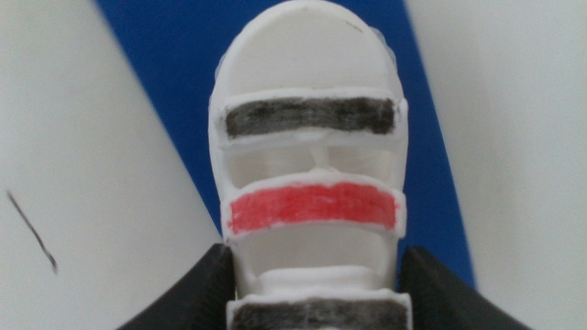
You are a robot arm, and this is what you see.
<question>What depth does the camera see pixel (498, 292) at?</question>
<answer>20.9cm</answer>
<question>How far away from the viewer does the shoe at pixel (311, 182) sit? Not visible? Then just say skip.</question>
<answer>9.3cm</answer>
